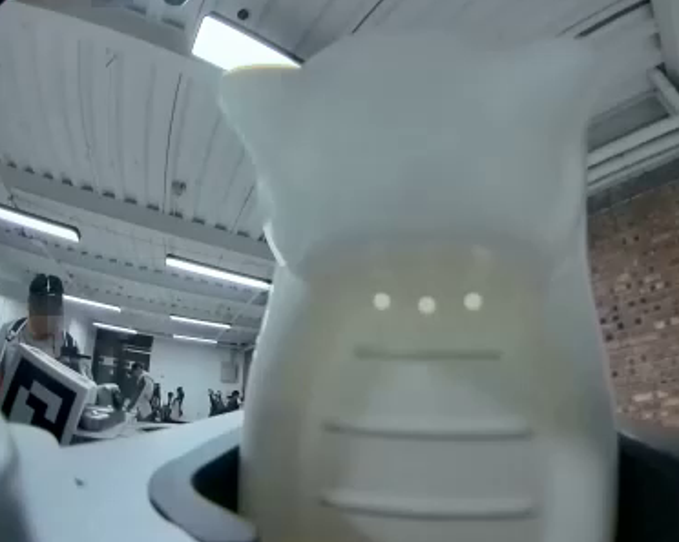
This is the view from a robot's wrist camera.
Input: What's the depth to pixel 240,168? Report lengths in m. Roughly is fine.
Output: 2.1
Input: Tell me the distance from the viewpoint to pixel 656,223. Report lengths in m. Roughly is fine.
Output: 0.9
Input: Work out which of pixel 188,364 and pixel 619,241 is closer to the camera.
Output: pixel 619,241
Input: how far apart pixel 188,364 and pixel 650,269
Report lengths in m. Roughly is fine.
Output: 7.1
